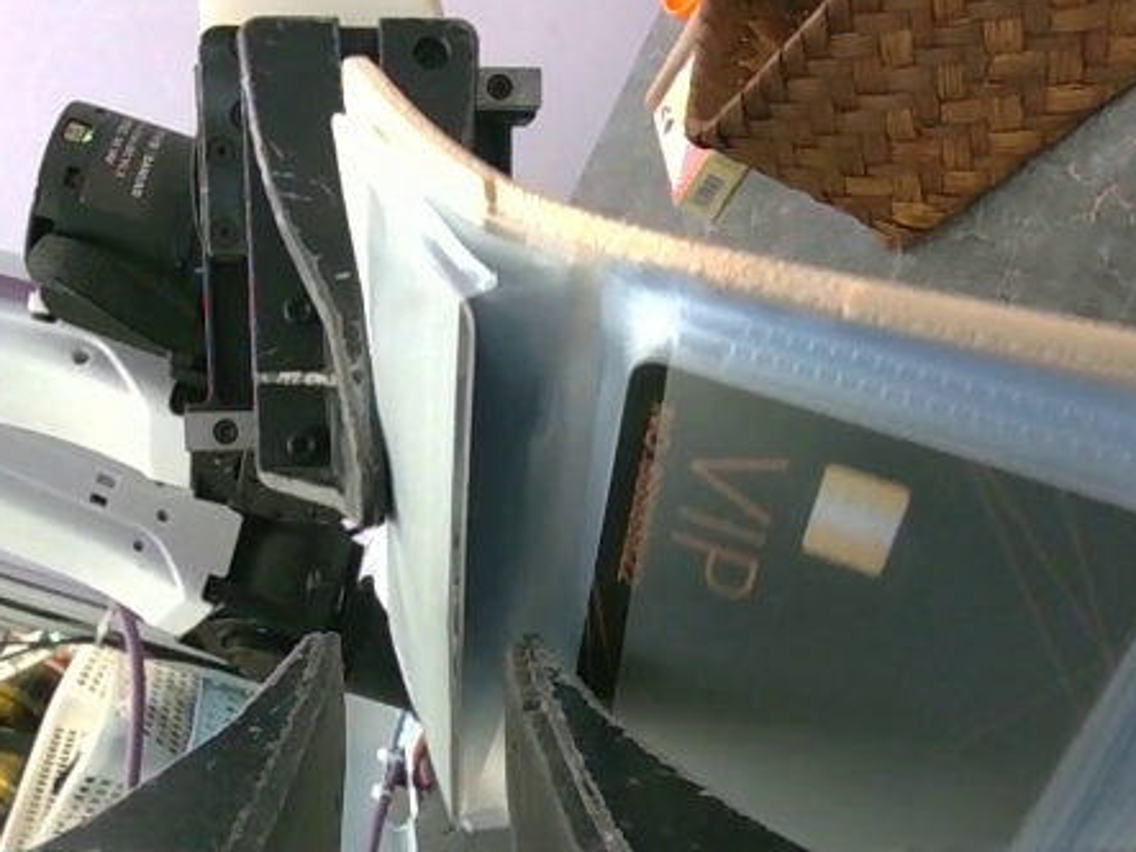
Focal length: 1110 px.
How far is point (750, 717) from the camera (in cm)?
12.8
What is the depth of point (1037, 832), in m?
0.12
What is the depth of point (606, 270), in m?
0.12
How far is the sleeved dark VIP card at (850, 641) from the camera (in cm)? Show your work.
Physical span: about 5.2 cm
Opposite edges: (601, 564), (1086, 714)
Apparent span = sqrt((1086 - 601)^2 + (714 - 564)^2) = 508 px
Depth = focal length * physical span / apparent span = 1110 * 5.2 / 508 = 11.4 cm
